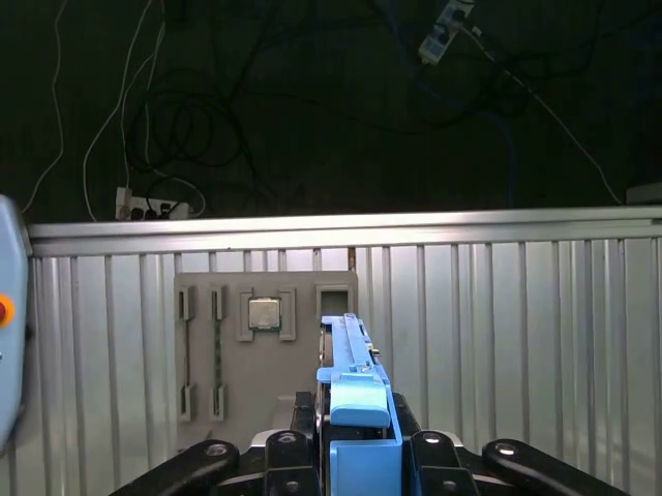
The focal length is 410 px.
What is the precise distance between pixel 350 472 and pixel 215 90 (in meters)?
1.32

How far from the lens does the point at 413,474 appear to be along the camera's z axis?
107 millimetres

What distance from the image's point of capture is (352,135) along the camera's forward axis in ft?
4.17

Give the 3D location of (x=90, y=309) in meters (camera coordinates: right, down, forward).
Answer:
(-0.272, 0.063, 0.459)

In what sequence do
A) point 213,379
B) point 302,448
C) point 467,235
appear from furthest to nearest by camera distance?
point 467,235
point 213,379
point 302,448

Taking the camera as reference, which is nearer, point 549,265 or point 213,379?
point 213,379

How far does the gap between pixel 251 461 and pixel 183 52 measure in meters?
1.40

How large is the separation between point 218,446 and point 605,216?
0.51 metres

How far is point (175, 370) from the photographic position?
45.7 centimetres

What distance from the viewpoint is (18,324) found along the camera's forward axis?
42.5 cm

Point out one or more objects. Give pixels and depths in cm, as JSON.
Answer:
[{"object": "grey fixture plate", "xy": [270, 378], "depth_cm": 45.7}, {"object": "ribbed metal table", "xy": [516, 342], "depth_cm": 47.1}, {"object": "disk", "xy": [351, 357], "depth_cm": 17.1}, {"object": "square chip", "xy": [264, 312], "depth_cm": 44.5}]

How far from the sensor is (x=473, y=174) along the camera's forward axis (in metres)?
1.29

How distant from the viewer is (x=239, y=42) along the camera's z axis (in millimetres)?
1251

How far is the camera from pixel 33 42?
1261 millimetres

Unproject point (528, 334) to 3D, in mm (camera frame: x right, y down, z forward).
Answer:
(228, 94, 471)

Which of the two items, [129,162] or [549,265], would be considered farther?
[129,162]

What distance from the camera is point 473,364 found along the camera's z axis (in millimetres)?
470

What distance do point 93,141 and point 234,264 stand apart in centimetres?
108.4
